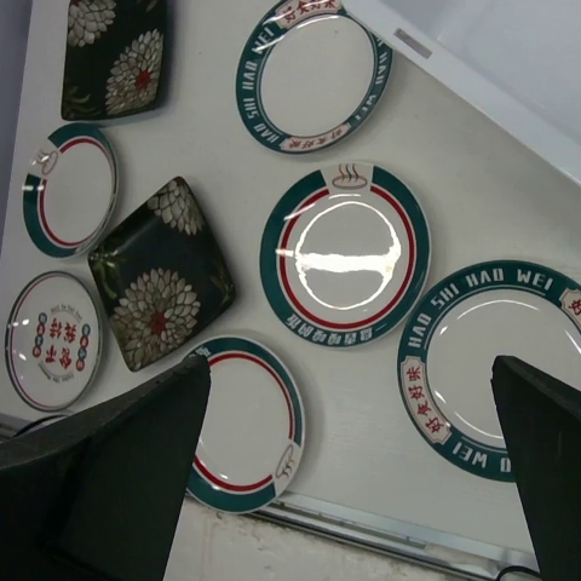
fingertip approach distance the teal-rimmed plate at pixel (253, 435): 16 centimeters
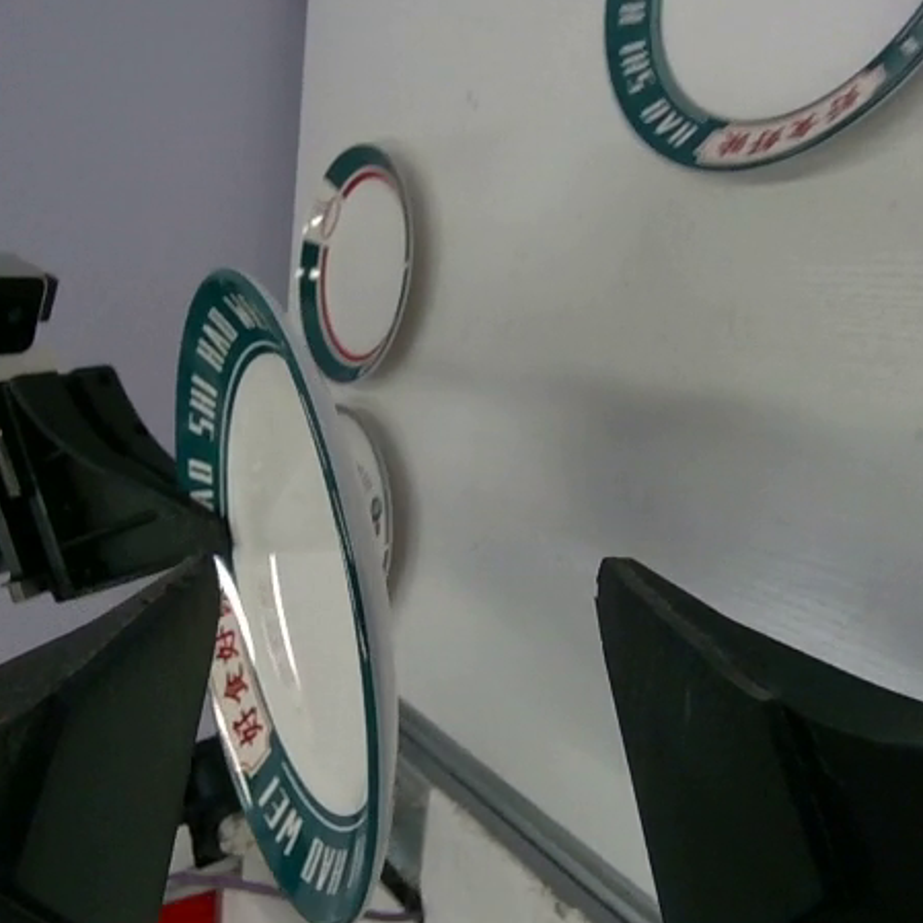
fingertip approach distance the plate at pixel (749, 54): 31 centimeters
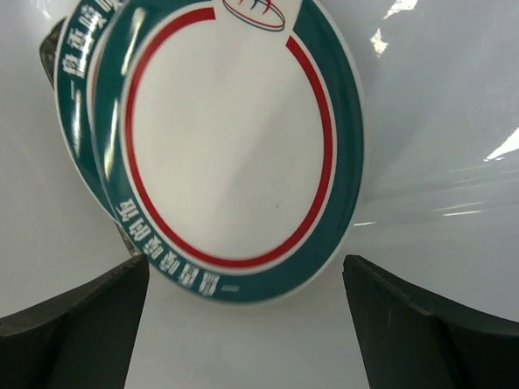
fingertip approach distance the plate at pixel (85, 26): 15 centimeters
